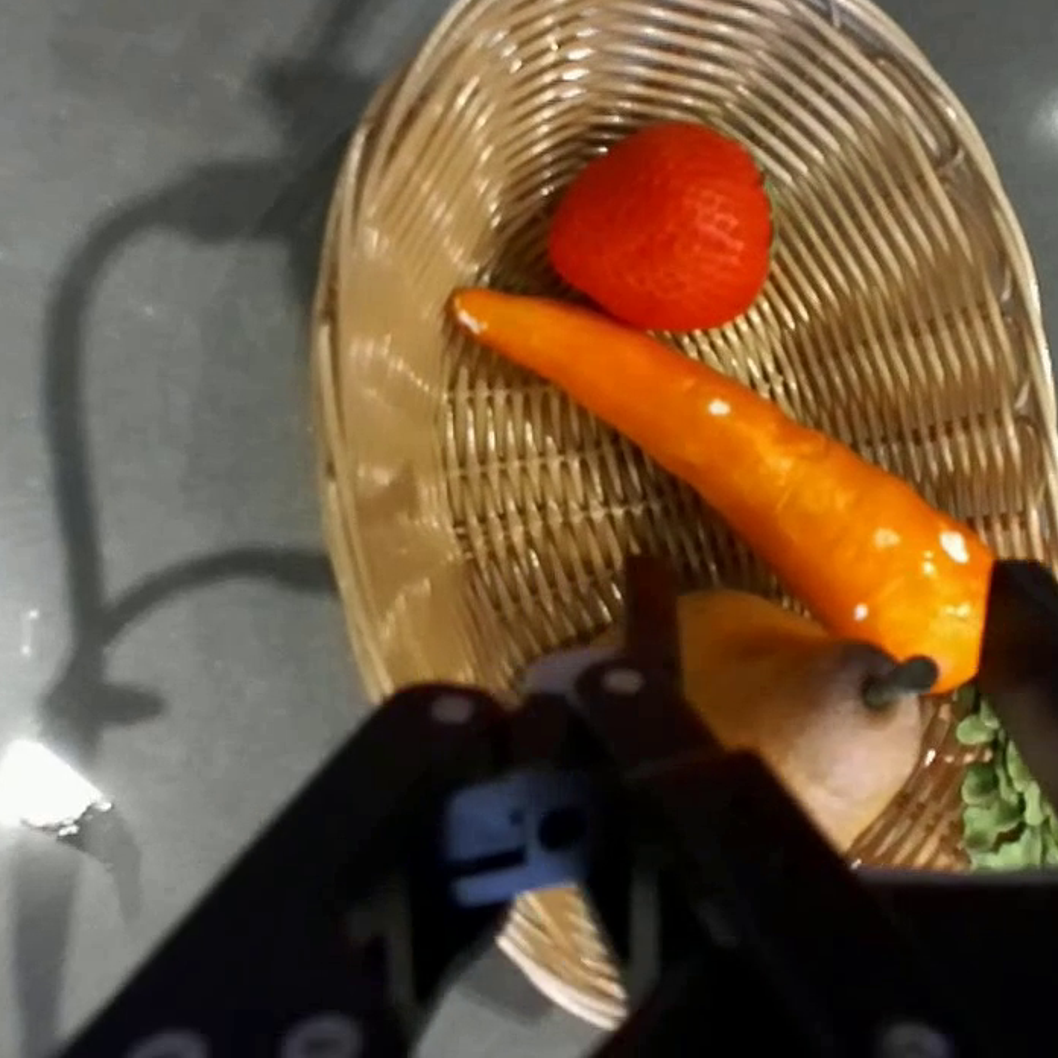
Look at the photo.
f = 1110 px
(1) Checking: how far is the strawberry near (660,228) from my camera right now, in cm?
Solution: 22.6cm
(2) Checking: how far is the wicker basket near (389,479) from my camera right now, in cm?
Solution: 21.7cm
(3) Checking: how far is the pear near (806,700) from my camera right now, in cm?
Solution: 17.8cm
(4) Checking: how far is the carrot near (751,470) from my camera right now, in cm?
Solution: 24.0cm
